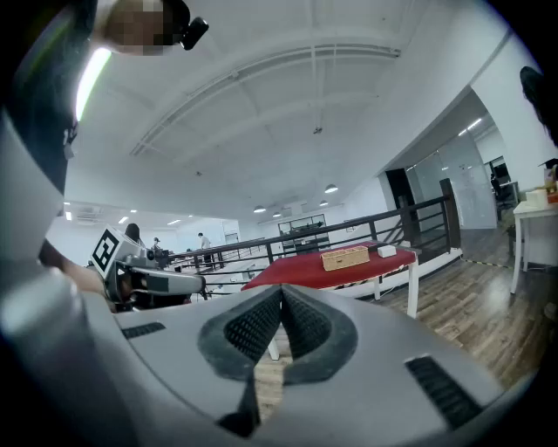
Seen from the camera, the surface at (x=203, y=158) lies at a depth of 3.4 m.
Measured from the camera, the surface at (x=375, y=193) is 4.1 m away.
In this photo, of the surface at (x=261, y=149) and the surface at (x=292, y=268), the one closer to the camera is the surface at (x=292, y=268).
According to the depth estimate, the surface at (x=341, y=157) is 4.7 m from the camera.
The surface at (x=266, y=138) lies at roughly 3.3 m from the camera.
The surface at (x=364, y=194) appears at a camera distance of 4.9 m.
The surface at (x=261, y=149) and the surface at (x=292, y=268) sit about 3.8 m from each other.
